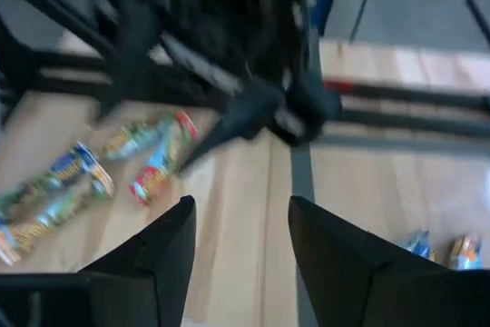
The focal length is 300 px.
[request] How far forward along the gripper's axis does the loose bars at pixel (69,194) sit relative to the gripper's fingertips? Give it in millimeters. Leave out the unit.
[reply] 204
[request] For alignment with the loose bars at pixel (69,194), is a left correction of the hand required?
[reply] Yes
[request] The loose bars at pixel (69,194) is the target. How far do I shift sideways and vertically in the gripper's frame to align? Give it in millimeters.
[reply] left: 184, down: 95
